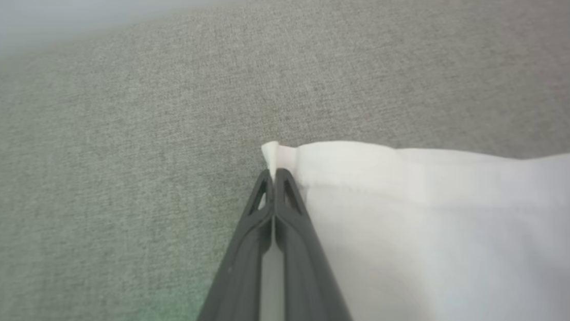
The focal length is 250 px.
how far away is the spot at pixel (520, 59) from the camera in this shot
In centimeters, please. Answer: Roughly 12.2 cm from the viewpoint.
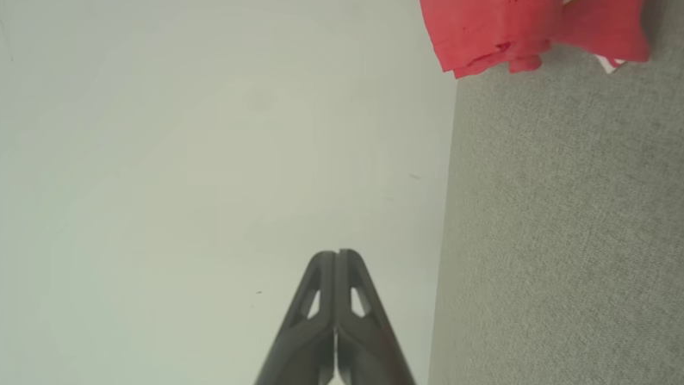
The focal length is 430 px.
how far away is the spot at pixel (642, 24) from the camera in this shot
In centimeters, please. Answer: Roughly 17.9 cm from the viewpoint.
